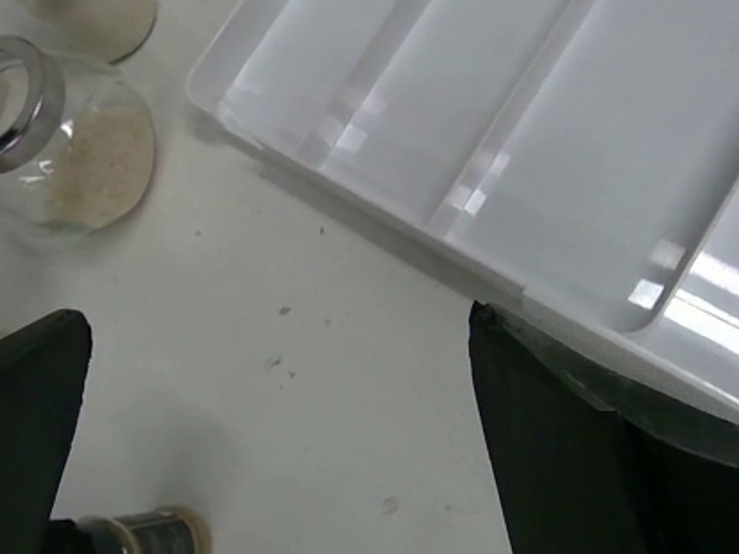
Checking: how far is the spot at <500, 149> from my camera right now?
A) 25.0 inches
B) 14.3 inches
B)
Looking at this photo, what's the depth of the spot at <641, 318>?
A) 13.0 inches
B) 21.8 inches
A)
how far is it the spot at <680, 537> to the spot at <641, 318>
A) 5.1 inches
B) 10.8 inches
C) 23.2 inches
B)
